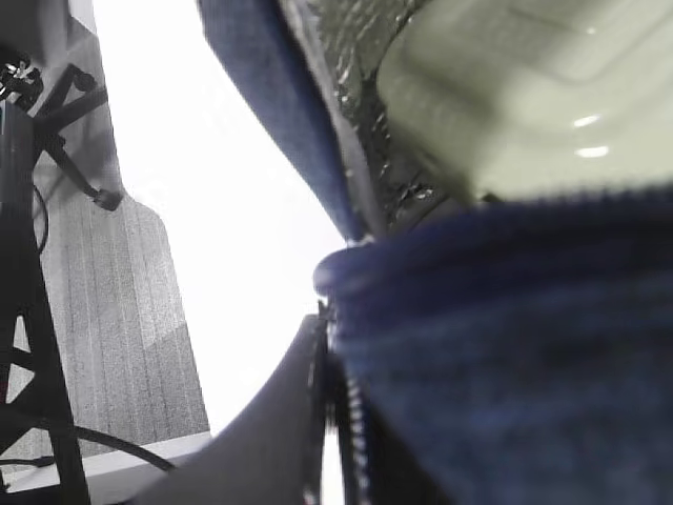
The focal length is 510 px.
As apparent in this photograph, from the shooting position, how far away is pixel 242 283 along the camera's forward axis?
0.854 feet

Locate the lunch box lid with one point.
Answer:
[536,95]

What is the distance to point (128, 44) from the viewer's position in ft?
1.40

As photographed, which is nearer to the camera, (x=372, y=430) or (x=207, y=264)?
(x=372, y=430)

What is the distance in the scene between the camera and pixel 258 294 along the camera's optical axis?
0.25m

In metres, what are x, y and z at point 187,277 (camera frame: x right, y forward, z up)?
(-0.082, 0.280, -0.024)

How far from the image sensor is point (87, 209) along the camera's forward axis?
1699mm

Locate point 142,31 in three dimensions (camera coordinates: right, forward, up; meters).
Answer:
(-0.161, 0.426, 0.166)

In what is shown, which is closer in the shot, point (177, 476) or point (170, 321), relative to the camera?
point (177, 476)

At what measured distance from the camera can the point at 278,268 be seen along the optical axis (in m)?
0.25

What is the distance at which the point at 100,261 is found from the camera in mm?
1555

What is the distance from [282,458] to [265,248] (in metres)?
0.20

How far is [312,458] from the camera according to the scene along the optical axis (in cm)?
6.6

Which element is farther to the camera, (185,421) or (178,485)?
(185,421)

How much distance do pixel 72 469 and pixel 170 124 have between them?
0.945ft

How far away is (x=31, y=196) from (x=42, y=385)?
14.2cm

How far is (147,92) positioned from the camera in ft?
1.25

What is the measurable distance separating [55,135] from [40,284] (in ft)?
5.26
